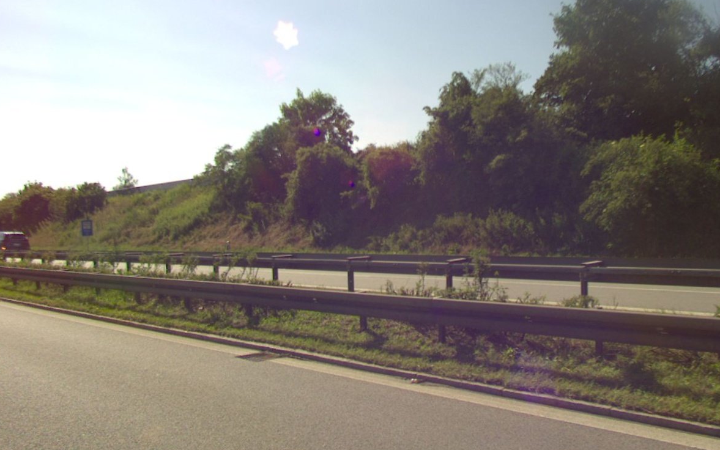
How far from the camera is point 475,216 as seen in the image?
2860cm

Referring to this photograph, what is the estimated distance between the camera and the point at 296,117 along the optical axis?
48238mm

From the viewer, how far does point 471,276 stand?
8.20m

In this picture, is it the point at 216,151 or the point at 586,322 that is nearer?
the point at 586,322

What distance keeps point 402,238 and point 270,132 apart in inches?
784

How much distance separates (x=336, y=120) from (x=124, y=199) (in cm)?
3544

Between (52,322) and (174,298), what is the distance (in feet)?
9.71

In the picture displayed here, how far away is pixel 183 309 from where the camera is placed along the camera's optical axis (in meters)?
11.6

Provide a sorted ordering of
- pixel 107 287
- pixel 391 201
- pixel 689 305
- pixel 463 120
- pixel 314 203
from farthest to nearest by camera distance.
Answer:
pixel 314 203
pixel 391 201
pixel 463 120
pixel 107 287
pixel 689 305

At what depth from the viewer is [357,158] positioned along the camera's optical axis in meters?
42.8

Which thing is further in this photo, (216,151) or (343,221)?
(216,151)

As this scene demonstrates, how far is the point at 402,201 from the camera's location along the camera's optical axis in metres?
33.6

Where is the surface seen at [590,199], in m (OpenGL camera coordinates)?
(8.57, 0.91, -22.31)

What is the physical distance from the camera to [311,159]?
36795 mm

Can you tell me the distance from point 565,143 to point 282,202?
22.1 metres

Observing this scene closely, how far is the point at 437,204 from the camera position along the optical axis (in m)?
31.4

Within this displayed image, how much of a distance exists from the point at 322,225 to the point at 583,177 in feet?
50.9

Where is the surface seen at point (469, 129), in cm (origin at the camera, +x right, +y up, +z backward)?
(537, 455, -2961)

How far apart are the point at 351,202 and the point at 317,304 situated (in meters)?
29.1

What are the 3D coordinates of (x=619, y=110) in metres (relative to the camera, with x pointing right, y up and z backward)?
(11.86, 5.08, -27.50)

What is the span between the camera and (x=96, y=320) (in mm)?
12258

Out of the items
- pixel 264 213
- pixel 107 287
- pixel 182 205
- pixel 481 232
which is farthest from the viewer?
pixel 182 205
